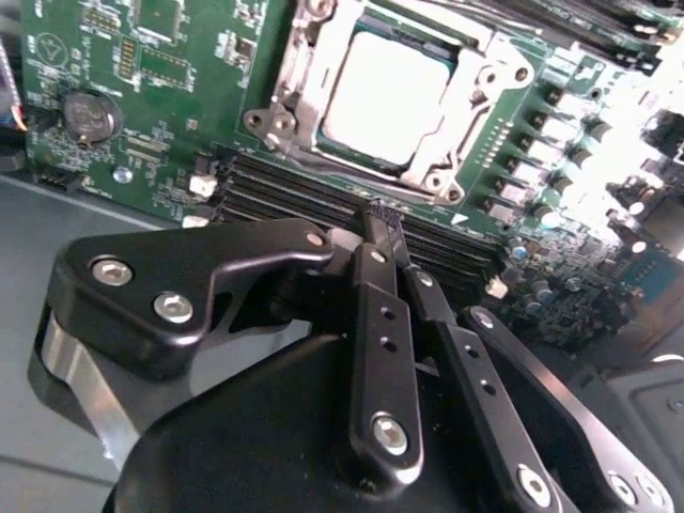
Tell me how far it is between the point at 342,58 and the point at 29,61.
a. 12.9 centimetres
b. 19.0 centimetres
a

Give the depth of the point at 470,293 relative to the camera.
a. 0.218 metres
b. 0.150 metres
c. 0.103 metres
a

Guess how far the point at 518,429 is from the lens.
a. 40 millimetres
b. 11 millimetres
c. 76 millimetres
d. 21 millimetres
c

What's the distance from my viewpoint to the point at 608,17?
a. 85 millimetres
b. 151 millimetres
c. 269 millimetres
b

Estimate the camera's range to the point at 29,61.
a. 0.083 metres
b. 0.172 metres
b

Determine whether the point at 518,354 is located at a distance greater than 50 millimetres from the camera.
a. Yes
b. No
a

